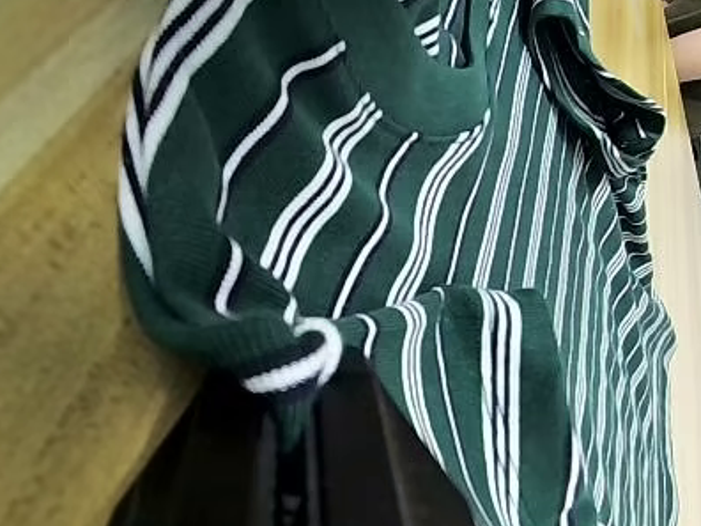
**Question:** camera to the point at (422, 259) distance pls
**Answer:** around 5.6 in

**Question:** Would you say the point at (385, 89) sits under 9 in away from the camera?
**Answer:** yes

**Question:** Straight-line distance, the point at (59, 174) to the fabric at (314, 247)?
**Answer:** around 2.0 in

**Question:** What is the distance between the camera and the fabric at (314, 247)?
**Answer:** around 4.3 in

**Question:** How far is the point at (386, 367) from me, looking through this camera?
**Answer:** around 4.5 in

**Question:** Tell me the distance between the camera and the point at (413, 227).
**Answer:** around 5.5 in

**Question:** Checking: how far is the point at (68, 162) from the point at (422, 259)?
**Answer:** around 3.6 in

